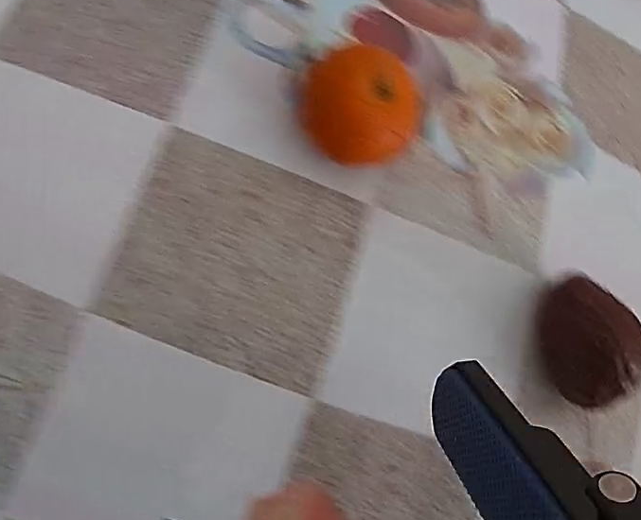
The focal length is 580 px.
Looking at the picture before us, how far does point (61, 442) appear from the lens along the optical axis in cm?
13.7

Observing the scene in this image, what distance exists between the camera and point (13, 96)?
15.3 centimetres

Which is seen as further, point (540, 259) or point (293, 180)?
point (540, 259)

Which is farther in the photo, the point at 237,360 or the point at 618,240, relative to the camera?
the point at 618,240

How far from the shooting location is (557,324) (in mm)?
177

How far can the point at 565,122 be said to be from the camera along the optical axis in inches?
8.40

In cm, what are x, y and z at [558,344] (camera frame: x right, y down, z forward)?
(7.8, 2.8, 17.6)

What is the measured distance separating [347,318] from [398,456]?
0.044m

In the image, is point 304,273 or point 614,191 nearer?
point 304,273

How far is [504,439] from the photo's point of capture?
0.092m

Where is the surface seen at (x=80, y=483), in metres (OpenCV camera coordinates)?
(-0.059, 0.061, 0.135)

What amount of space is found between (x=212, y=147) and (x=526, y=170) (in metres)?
0.114

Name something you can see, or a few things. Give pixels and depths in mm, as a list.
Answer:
- worktop (26, 168): 150 mm

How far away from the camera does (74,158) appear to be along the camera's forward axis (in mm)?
155

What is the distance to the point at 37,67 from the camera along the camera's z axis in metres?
0.157

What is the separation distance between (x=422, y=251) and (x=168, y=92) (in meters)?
0.094

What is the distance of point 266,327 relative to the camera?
0.529 ft

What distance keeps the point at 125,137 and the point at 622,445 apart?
0.679 feet
